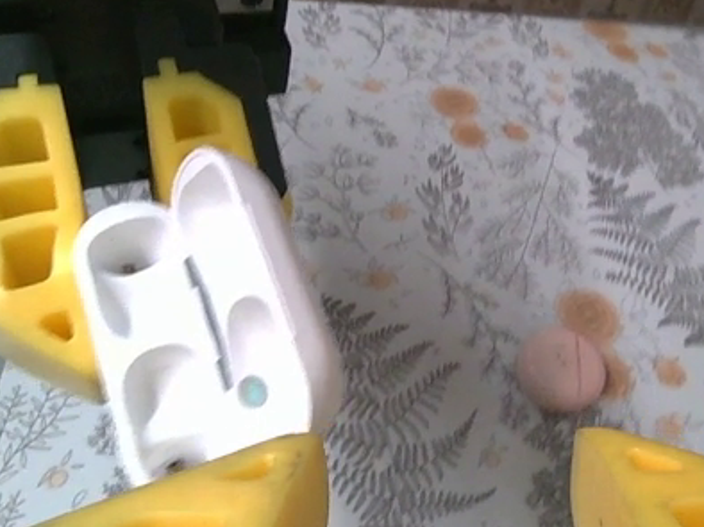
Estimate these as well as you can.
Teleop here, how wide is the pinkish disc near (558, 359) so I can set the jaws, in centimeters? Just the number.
4.8
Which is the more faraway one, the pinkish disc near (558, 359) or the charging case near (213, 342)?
pinkish disc
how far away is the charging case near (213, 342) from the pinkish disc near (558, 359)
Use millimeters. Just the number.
278
